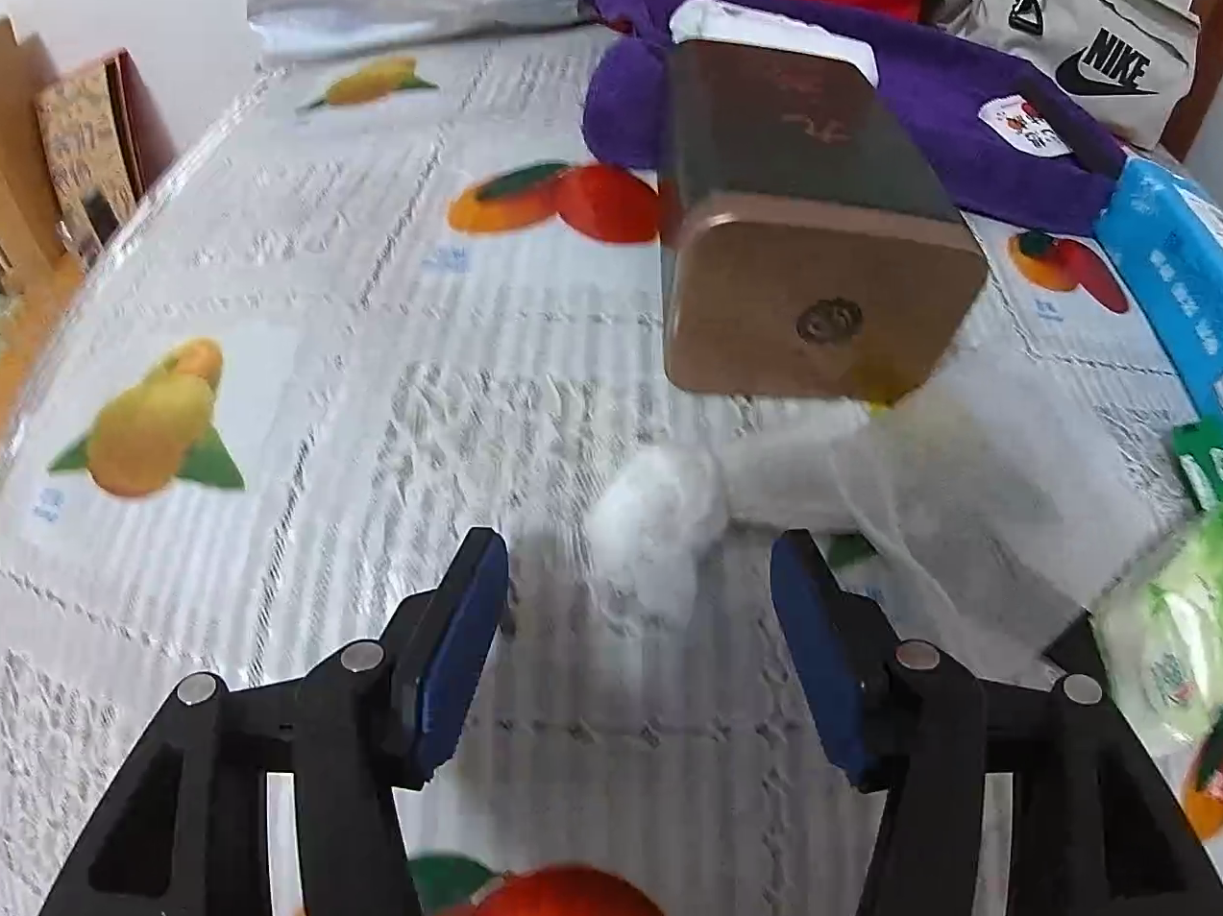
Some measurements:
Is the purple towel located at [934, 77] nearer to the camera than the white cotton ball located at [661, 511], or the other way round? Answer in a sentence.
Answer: It looks like the white cotton ball is nearer.
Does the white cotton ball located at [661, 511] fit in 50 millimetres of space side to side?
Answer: Yes
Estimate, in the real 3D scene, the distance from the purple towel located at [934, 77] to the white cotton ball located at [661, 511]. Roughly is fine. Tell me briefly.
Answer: Roughly 405 millimetres in a straight line.
